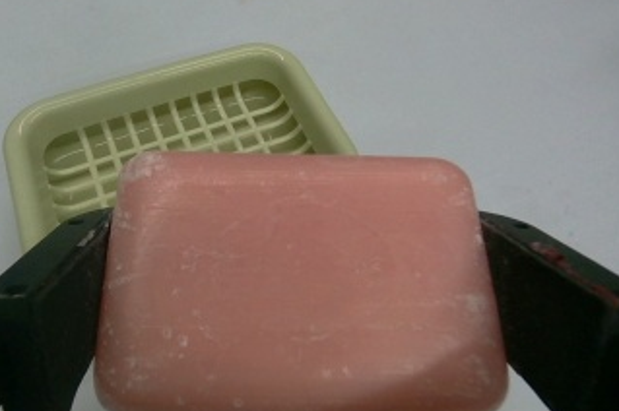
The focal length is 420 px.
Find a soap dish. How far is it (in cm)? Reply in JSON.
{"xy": [231, 101], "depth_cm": 18.8}
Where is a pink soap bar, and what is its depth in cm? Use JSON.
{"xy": [297, 293], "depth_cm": 7.3}
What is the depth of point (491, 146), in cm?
20.3
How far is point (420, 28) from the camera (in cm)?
24.1
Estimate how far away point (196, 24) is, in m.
0.23
